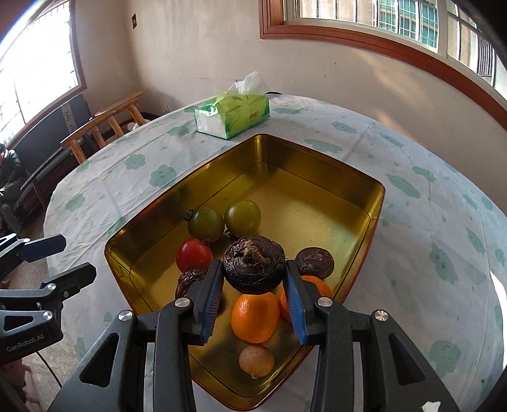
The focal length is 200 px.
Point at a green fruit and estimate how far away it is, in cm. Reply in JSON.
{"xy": [241, 216], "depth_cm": 18.1}
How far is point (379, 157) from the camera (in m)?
0.295
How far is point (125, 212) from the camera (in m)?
0.233
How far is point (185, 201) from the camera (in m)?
0.205
